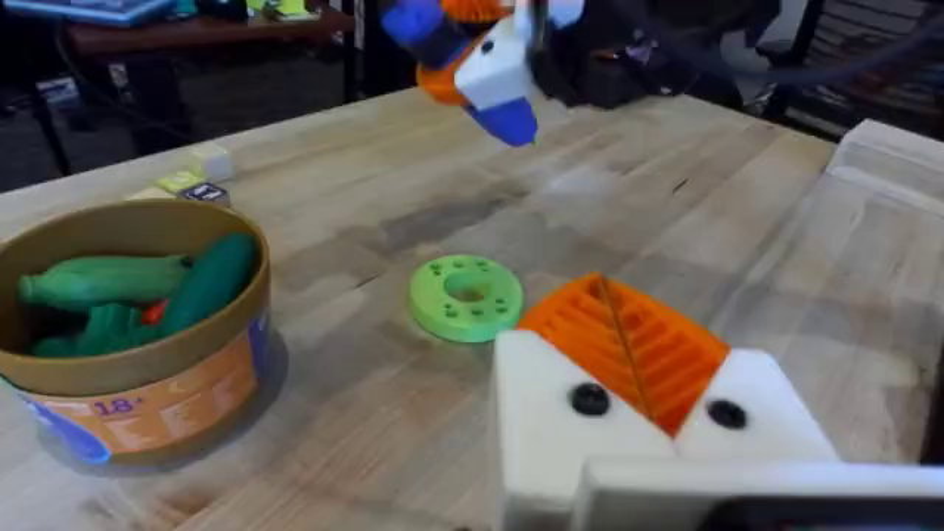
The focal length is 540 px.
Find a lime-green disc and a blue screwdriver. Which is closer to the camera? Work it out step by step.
Lime-green disc: at (465, 300), depth ≈ 42.4 cm
Blue screwdriver: at (512, 121), depth ≈ 38.0 cm
Compare the depths: 38.0 < 42.4
Answer: blue screwdriver
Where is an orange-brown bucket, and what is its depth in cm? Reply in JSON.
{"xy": [149, 398], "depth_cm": 25.2}
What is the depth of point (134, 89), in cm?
134.2
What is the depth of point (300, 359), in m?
0.367
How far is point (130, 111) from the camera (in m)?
1.409
